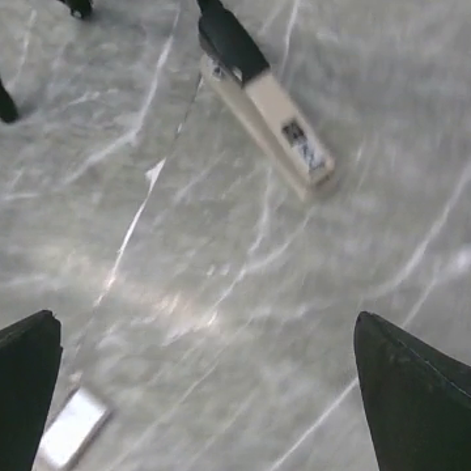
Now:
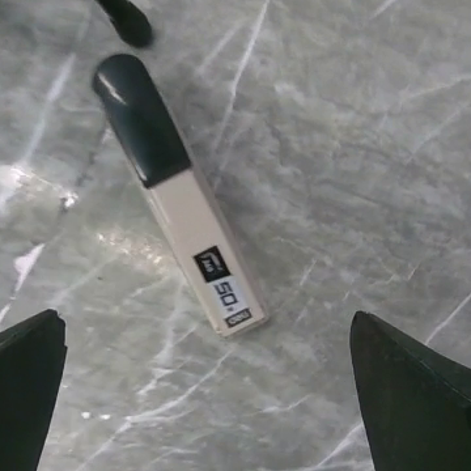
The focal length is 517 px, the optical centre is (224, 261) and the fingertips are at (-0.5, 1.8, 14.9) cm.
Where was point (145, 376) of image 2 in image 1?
[252, 237]
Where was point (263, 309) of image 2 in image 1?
[334, 161]
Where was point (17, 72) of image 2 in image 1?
[134, 53]
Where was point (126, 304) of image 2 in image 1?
[230, 191]
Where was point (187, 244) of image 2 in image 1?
[276, 121]
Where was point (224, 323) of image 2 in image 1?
[307, 177]
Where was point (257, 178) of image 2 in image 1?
[313, 94]
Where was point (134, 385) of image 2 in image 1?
[244, 245]
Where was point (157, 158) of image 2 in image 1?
[246, 64]
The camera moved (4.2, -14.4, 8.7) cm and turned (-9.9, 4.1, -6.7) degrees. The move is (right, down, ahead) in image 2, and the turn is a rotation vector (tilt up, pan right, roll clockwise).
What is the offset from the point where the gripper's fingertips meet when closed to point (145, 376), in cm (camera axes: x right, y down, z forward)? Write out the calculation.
Same point in image 1: (252, 237)
Lens distortion: small
With the camera's turn undone = (252, 237) rotated by (9.9, -4.1, 6.7) degrees = (223, 147)
Disparity in y = 147 - 376 = -229 px
Pixels from centre = 147 - 261 = -114 px
Depth = (focal length * move down - pixels from centre * move ahead) / disparity = (517 * (-14.4) - (-114) * 8.7) / (-229) = (-7444.8 - (-991.8)) / (-229) = -6453 / (-229) = 28.2 cm
Right of the camera = (x - centre x) * depth / focal length = (145 - 224) * 28.2 / 517 = -4.3 cm
Down from the camera = (y - centre y) * depth / focal length = (376 - 261) * 28.2 / 517 = 6.3 cm
From the fingertips = (right, down, depth) - fingertips = (-4.3, 6.3, 28.2) - (-0.5, 1.8, 14.9) = (-3.8, 4.5, 13.3) cm
Is that point where the fingertips would close? no
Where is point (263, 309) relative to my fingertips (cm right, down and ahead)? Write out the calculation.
Same point in image 1: (334, 161)
Lens distortion: small
With the camera's turn undone = (334, 161) rotated by (9.9, -4.1, 6.7) degrees = (317, 79)
Disparity in y = 79 - 309 = -230 px
Pixels from centre = 79 - 261 = -182 px
Depth = (focal length * move down - pixels from centre * move ahead) / disparity = (517 * (-14.4) - (-182) * 8.7) / (-230) = (-7444.8 - (-1583.4)) / (-230) = -5861.4 / (-230) = 25.5 cm
Right of the camera = (x - centre x) * depth / focal length = (263 - 224) * 25.5 / 517 = 1.9 cm
Down from the camera = (y - centre y) * depth / focal length = (309 - 261) * 25.5 / 517 = 2.4 cm
From the fingertips = (right, down, depth) - fingertips = (1.9, 2.4, 25.5) - (-0.5, 1.8, 14.9) = (2.4, 0.6, 10.6) cm
Is that point where the fingertips would close? no
